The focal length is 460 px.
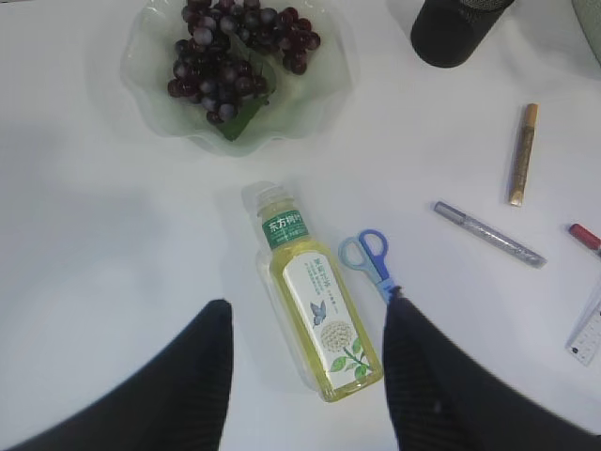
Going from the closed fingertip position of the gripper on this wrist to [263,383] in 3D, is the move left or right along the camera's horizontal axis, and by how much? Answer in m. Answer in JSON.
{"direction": "left", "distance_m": 0.039}

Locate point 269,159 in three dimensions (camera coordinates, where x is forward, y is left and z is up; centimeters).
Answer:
(51.2, 3.5, 5.6)

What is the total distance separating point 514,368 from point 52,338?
1.502 ft

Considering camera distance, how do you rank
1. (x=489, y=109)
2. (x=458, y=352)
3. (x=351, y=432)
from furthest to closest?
(x=489, y=109), (x=351, y=432), (x=458, y=352)

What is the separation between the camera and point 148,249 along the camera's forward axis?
47.4cm

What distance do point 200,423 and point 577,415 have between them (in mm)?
514

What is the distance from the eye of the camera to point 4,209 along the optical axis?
1.546 feet

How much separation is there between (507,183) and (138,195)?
1.342 feet

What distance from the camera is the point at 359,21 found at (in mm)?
569

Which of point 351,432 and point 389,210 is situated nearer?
point 351,432

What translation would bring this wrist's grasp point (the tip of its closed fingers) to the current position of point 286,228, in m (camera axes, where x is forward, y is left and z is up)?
(0.321, 0.016, 0.014)

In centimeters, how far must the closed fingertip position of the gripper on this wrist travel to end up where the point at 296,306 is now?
30.0

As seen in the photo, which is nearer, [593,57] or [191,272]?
[191,272]

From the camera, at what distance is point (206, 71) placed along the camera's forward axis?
0.478 meters

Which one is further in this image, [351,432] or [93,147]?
[93,147]

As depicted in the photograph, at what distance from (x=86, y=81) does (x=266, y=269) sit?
28.8cm

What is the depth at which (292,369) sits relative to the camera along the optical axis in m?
0.457

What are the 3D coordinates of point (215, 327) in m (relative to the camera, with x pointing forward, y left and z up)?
(0.100, 0.018, -0.025)

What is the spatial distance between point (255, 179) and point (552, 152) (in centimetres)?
34.8

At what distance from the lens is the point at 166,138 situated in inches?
19.97

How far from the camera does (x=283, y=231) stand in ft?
1.446

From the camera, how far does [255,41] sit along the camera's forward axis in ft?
1.657

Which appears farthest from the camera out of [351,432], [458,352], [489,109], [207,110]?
[489,109]

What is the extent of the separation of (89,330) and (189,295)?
9.7 centimetres

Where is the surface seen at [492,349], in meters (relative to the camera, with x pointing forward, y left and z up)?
(0.480, -0.197, -0.144)

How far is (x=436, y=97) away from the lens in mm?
551

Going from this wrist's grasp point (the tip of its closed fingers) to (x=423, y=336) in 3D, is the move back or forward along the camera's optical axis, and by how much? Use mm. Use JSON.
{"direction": "back", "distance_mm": 24}
